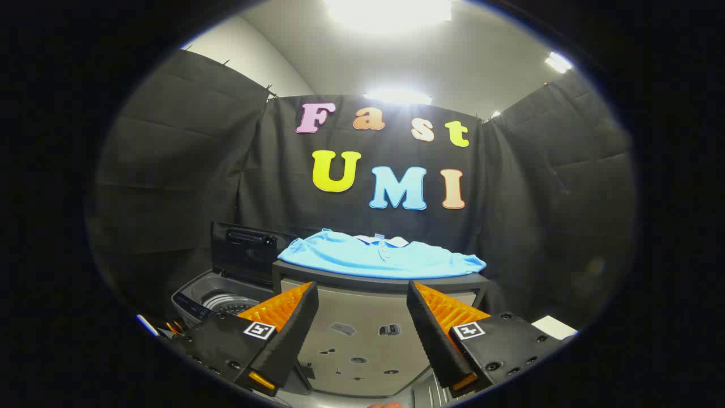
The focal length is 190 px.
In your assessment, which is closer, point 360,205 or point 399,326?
point 399,326

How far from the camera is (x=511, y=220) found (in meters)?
0.901

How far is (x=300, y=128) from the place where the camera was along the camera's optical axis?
1155 millimetres

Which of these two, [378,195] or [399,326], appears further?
[378,195]

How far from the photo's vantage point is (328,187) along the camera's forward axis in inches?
47.98

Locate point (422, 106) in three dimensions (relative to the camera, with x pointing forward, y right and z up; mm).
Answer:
(1259, 465, 1007)

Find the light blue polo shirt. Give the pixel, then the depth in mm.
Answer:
(381, 258), 359 mm

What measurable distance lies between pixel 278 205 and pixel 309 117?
77.6 centimetres

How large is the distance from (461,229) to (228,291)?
1.381m

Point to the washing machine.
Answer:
(218, 295)

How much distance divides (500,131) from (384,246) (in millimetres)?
1426

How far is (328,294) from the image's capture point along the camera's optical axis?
273 mm

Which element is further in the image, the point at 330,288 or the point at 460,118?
the point at 460,118

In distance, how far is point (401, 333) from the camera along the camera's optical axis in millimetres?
274

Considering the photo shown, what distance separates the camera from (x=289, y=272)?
0.268 m

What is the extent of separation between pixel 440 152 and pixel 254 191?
1.336 metres

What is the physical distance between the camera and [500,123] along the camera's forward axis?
1031mm

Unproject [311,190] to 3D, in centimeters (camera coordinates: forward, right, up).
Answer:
(119.2, -36.7, 16.0)

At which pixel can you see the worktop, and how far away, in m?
(380, 281), 0.269 m

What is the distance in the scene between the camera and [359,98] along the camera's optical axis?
50.19 inches
